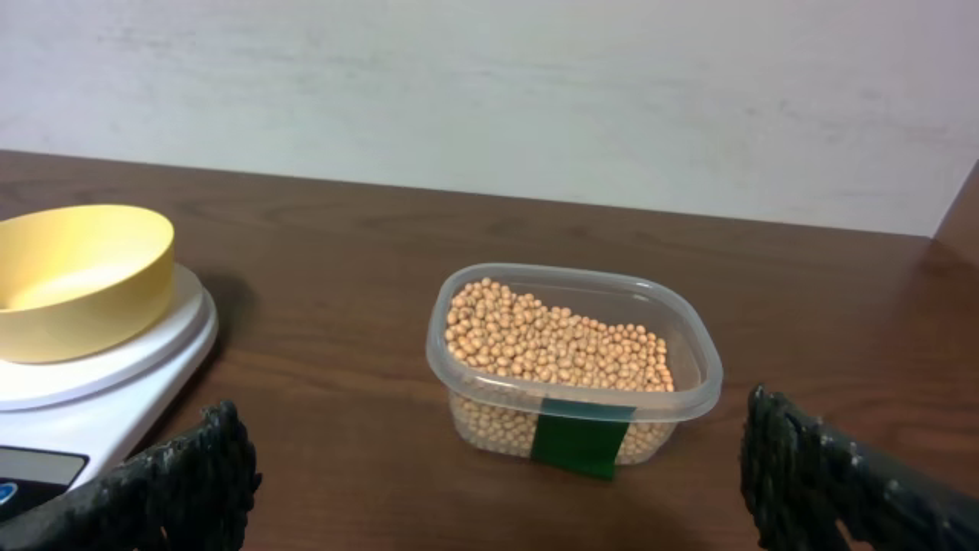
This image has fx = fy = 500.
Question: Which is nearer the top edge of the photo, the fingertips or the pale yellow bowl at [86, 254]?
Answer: the pale yellow bowl at [86, 254]

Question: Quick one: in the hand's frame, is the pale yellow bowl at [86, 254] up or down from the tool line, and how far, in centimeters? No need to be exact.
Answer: down: 5 centimetres

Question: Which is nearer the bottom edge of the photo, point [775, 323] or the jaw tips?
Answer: the jaw tips

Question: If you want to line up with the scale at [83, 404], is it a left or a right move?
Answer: left

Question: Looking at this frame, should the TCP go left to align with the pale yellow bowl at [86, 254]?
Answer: yep

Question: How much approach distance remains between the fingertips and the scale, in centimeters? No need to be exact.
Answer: 14 centimetres

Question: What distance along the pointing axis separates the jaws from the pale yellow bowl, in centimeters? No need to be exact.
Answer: 23 centimetres

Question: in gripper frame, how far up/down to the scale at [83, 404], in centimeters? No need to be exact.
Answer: down: 11 centimetres

